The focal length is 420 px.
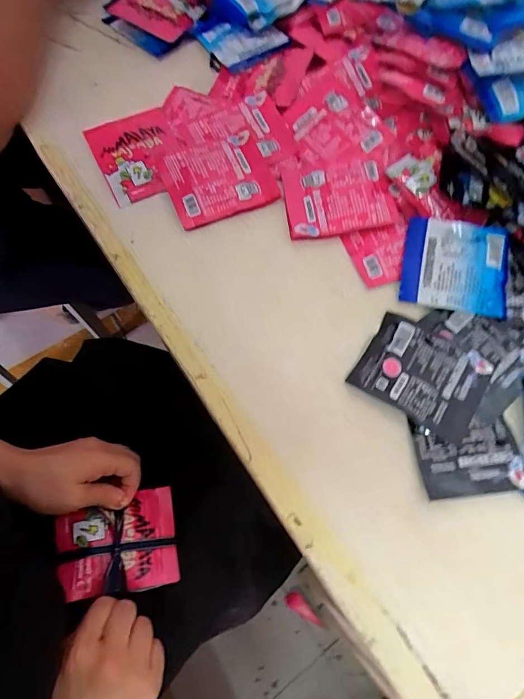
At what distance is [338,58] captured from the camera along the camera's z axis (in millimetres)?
477

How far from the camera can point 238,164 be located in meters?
0.443

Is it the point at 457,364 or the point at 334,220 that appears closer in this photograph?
the point at 457,364

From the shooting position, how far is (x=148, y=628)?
0.346 meters

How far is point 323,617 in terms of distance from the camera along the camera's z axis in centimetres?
92.1

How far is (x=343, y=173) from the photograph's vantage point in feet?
1.444

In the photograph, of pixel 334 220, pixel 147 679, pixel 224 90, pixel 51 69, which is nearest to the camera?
pixel 147 679

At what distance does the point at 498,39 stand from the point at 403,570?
1.732ft

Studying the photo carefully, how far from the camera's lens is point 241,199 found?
1.434ft

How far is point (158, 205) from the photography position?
17.10 inches

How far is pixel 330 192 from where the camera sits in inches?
17.18

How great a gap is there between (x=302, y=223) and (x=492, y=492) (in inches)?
11.69

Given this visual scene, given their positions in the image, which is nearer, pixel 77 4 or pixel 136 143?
pixel 136 143

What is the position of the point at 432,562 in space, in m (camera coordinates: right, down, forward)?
(0.129, 0.162, 0.317)

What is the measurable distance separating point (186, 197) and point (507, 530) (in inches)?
16.25

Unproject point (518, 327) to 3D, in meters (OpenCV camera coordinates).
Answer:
(0.246, -0.021, 0.401)

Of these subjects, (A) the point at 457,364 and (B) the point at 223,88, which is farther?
(B) the point at 223,88

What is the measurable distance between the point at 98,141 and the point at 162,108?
8.3cm

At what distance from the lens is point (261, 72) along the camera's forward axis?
50.3cm

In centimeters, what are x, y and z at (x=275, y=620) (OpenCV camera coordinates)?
(2.9, 59.8, 92.1)

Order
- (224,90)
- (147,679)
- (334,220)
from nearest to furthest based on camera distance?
(147,679) → (334,220) → (224,90)

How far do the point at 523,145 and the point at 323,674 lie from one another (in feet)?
3.351

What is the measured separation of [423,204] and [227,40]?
0.329 metres
